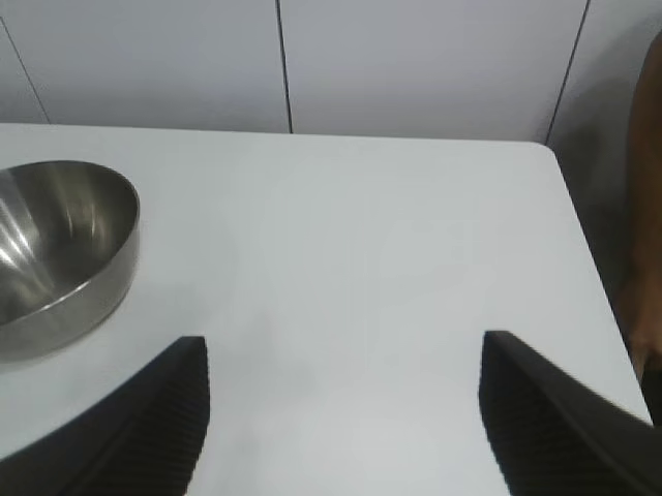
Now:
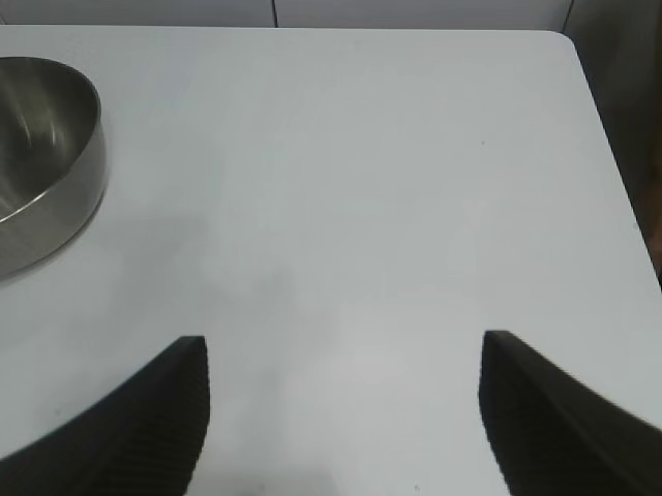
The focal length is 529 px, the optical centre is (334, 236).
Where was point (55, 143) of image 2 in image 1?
[94, 233]
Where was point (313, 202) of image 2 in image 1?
[320, 290]
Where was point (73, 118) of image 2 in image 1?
[113, 212]
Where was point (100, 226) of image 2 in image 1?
[129, 309]
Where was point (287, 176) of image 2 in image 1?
[297, 266]
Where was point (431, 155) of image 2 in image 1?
[427, 251]
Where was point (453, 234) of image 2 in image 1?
[445, 323]
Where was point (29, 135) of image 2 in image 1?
[71, 226]
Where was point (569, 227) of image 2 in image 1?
[550, 321]
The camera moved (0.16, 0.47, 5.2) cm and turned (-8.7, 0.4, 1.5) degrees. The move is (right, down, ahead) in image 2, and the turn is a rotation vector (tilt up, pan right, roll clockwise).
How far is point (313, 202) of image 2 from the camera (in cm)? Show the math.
Same point in image 1: (320, 290)
Lens distortion: small
With the camera's turn undone = (320, 290) rotated by (8.7, -0.4, -1.5) degrees = (317, 210)
Parallax in y = 210 - 202 = 8 px, too small to triangulate
Depth ≈ 43.7 cm
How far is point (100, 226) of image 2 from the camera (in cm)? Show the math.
Same point in image 1: (129, 309)
Lens distortion: small
With the camera's turn undone = (129, 309) rotated by (8.7, -0.4, -1.5) degrees = (128, 234)
Parallax in x = 128 - 100 = 28 px
Pixels from centre = 128 - 334 = -206 px
Depth = (focal length * move right - pixels from centre * move ahead) / parallax = (529 * 0.16 - (-206) * 5.2) / 28 = (84.64 - (-1071.2)) / 28 = 1155.84 / 28 = 41.3 cm
